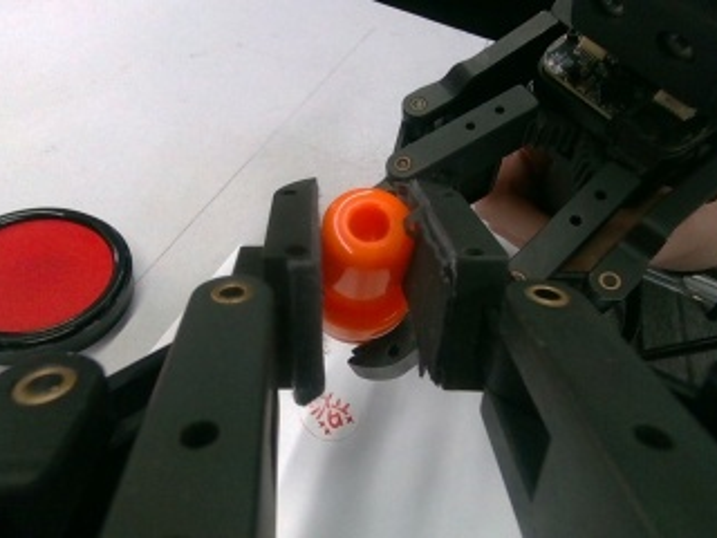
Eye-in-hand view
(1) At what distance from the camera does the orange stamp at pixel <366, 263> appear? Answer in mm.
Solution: 99 mm, roughly.
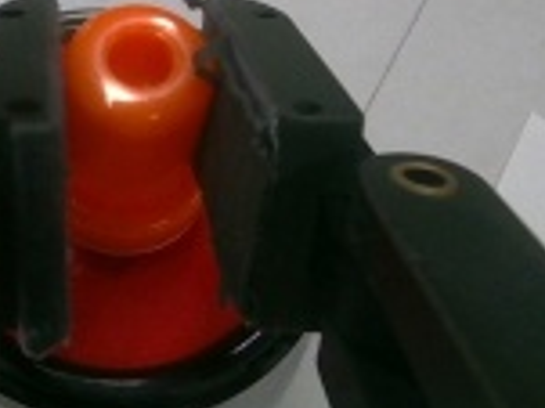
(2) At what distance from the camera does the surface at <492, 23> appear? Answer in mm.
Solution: 168 mm, roughly.
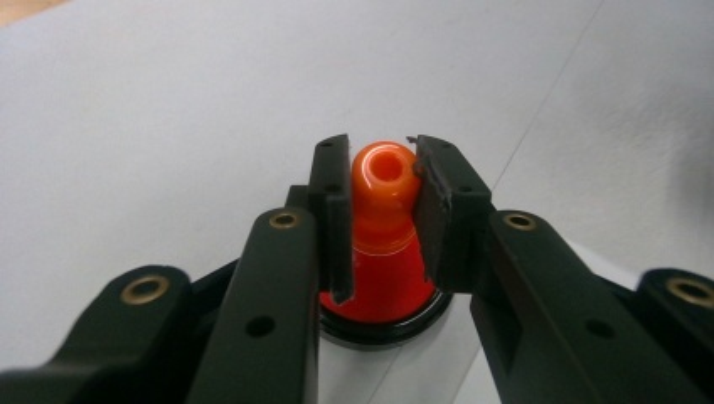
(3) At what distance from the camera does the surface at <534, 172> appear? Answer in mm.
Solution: 187 mm, roughly.
